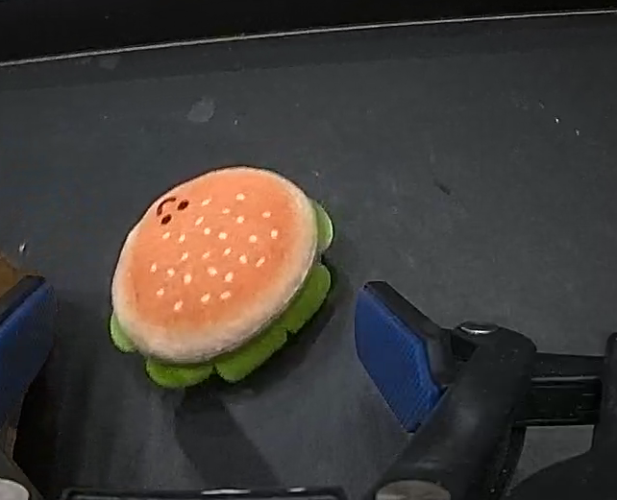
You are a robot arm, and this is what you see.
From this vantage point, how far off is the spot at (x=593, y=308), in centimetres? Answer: About 18.7 centimetres from the camera.
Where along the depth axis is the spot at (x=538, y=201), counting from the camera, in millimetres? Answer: Somewhere near 204 millimetres.
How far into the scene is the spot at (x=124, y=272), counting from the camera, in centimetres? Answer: It's 18.8 centimetres away.
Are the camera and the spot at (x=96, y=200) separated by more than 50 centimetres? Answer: No.
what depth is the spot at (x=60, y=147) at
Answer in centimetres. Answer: It's 24.7 centimetres away.
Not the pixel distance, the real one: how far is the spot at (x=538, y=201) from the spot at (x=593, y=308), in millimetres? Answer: The distance is about 37 millimetres.
